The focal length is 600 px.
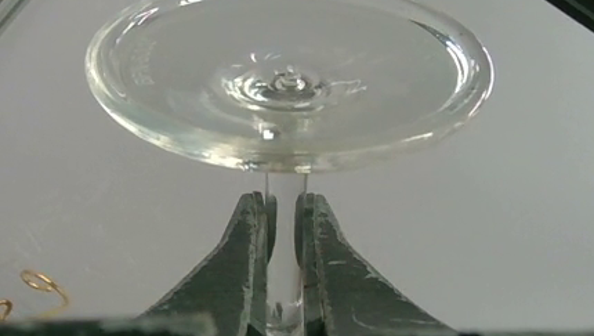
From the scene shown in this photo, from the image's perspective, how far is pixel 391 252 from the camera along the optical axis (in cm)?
68.7

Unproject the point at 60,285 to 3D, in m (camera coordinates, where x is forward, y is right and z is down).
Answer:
(0.713, -0.279, 0.138)

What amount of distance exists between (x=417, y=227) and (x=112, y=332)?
2.204 feet

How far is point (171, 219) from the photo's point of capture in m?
0.711

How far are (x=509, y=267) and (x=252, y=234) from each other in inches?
24.39

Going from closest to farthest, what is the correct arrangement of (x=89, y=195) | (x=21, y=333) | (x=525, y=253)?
(x=21, y=333)
(x=525, y=253)
(x=89, y=195)

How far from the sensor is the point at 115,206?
71.8 centimetres

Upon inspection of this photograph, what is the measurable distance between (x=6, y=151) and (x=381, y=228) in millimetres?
466

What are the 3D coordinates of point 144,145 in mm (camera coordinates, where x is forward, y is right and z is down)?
(723, -184, -27)

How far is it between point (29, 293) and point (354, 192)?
402 mm

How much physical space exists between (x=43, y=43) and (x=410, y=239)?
1.680ft

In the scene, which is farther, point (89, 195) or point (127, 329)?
point (89, 195)

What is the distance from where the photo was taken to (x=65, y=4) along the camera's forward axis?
74.9 centimetres

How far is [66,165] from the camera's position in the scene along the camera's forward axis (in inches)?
28.64

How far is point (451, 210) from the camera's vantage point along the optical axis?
0.686 m

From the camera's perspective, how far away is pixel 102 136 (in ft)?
2.387

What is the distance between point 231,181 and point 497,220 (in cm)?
31.0

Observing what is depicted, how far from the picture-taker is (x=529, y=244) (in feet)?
2.214

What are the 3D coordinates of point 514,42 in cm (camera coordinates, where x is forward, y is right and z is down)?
(70.0, 25.9, -15.0)

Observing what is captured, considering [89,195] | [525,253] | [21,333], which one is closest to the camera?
[21,333]

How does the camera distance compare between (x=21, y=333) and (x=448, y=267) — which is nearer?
(x=21, y=333)

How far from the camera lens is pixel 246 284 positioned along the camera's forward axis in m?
0.090
